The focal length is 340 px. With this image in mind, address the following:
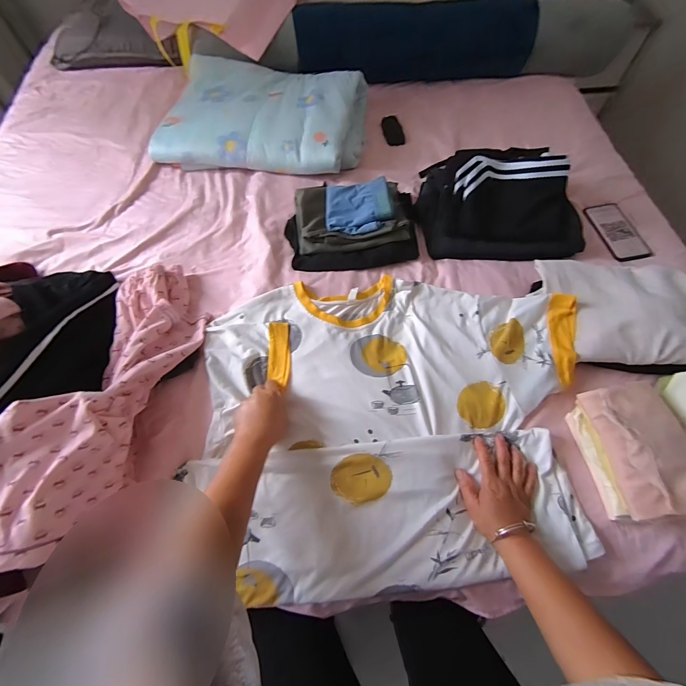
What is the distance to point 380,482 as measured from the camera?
0.52m

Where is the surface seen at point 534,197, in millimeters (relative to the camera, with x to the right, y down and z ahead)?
(397, -300, 698)

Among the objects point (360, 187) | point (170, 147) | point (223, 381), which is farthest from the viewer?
point (170, 147)

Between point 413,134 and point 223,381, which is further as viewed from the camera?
point 413,134

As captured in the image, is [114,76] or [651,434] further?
[114,76]

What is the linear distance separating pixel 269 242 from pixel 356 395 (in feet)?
1.29

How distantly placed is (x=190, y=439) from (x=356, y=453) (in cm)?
27.6

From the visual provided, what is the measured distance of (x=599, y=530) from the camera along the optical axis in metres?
0.51

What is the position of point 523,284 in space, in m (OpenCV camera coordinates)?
(0.377, -0.122, 0.706)

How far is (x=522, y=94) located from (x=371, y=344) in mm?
972

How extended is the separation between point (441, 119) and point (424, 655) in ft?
4.00

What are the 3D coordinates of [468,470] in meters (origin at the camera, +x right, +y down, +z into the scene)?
(0.202, 0.204, 0.542)

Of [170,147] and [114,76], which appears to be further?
[114,76]

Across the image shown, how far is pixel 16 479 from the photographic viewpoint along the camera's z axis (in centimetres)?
43.7

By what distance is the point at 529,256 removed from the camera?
2.390 ft

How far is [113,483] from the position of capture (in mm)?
496

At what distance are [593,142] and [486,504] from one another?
97.9 cm

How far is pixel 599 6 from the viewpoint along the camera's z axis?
3.021 feet

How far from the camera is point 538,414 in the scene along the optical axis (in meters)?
0.58

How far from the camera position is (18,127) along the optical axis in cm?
99.4

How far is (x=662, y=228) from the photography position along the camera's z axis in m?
0.76

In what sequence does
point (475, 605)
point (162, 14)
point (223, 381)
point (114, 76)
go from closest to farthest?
point (475, 605) → point (223, 381) → point (162, 14) → point (114, 76)

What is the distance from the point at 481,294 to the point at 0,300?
840 mm
